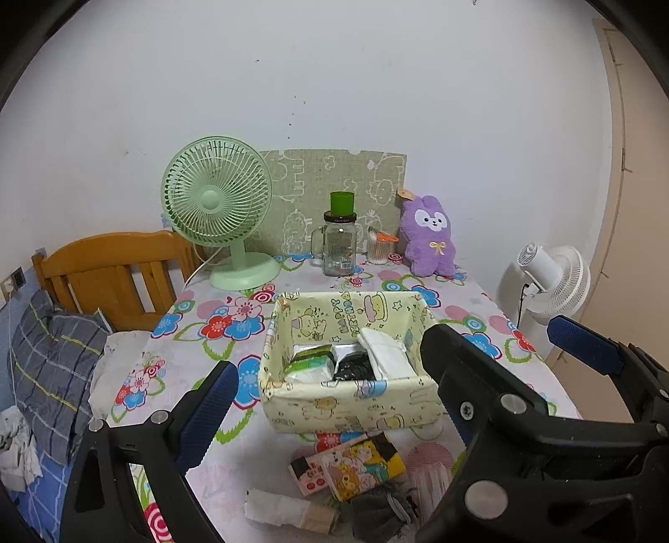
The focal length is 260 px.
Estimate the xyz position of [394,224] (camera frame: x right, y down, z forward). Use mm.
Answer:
(161, -187, 689)

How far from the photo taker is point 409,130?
1.819 ft

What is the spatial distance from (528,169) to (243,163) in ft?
2.80

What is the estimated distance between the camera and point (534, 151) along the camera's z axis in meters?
0.58

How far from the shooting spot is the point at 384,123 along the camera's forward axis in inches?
21.36

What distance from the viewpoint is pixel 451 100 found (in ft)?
1.66

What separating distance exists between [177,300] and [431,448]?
0.55 meters

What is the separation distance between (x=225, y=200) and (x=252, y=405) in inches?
12.98

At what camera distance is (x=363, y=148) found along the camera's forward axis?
0.58 metres

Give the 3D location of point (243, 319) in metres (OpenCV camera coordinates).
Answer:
(-0.170, 0.049, 0.444)

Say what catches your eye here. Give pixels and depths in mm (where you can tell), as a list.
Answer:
- yellow fabric basket (292, 322): 351 mm
- small pink packet (307, 470): 217 mm
- glass jar (339, 251)

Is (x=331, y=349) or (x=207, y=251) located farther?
(x=207, y=251)

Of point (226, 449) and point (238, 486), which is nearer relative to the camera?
point (238, 486)

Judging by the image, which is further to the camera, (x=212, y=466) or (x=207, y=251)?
(x=207, y=251)

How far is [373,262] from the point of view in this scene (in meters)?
0.66

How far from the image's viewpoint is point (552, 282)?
0.60 metres

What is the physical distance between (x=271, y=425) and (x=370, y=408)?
0.380 ft

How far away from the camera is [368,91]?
49.3 cm
